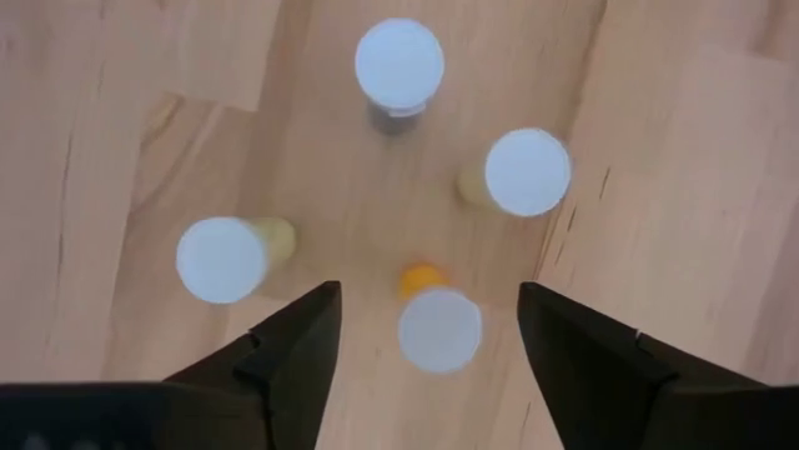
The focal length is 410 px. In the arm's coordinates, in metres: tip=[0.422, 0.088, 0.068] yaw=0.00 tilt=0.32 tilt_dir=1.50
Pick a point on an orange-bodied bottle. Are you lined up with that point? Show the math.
Orange-bodied bottle: pixel (438, 328)
Spot straight below the gripper: (429, 286)
Gap right in the image: about 0.002 m
Gap up in the image: about -0.013 m
Image right, in the arm's axes = (cos(yaw), sin(yaw)) = (cos(0.00), sin(0.00)) = (1.000, 0.000)
Image up, in the arm's axes = (-sin(yaw), cos(yaw)) = (0.000, 1.000)
Move = gap right * image right + gap up * image up = 0.002 * (1.000, 0.000) + (-0.013) * (0.000, 1.000) = (0.002, -0.013) m
Target = tip + move = (0.422, 0.088) + (0.002, -0.013) = (0.424, 0.075) m
Length of the move = sqrt(0.002^2 + (-0.013)^2) = 0.013 m
Lined up (within 0.02 m)? 0.013 < 0.02, so yes
